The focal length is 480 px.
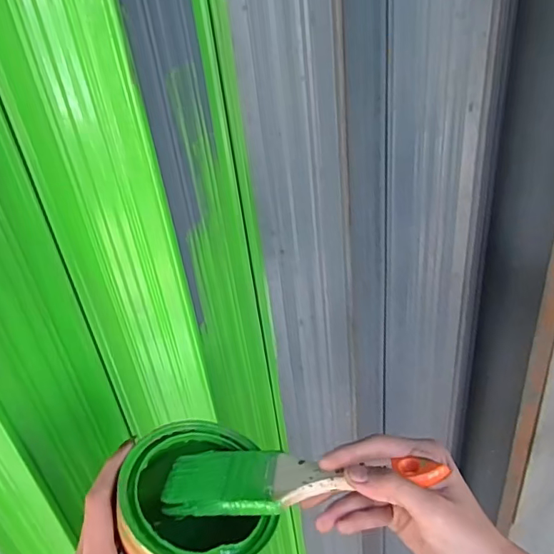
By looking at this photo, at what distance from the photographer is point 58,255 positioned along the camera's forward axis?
17.20 inches

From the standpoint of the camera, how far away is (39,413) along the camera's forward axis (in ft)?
1.478

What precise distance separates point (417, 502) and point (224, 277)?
0.291 meters

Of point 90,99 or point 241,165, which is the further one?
point 241,165

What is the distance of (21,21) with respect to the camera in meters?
0.339

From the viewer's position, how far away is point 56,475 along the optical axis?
474 mm

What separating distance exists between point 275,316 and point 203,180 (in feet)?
0.650

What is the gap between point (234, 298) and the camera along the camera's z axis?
1.725ft

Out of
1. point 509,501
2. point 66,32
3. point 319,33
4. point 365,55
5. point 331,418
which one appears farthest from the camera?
point 509,501

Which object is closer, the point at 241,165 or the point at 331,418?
the point at 241,165

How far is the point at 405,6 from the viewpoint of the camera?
1.563ft

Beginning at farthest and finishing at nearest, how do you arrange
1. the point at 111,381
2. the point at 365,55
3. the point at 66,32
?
the point at 111,381, the point at 365,55, the point at 66,32

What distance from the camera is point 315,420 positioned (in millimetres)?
645

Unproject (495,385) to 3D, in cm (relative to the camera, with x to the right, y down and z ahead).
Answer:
(37.2, 18.6, 81.3)

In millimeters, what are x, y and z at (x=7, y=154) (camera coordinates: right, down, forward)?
(-215, -98, 381)

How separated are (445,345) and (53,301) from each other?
1.705ft

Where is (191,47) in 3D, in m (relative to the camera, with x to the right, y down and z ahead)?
(-0.072, -0.194, 0.402)

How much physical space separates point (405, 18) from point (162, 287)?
0.362 metres

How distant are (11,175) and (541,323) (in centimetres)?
64.9

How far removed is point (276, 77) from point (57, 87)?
185 millimetres

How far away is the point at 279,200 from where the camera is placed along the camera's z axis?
0.494 meters

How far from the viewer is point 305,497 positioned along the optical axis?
309 millimetres

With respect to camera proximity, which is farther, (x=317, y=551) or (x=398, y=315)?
(x=317, y=551)
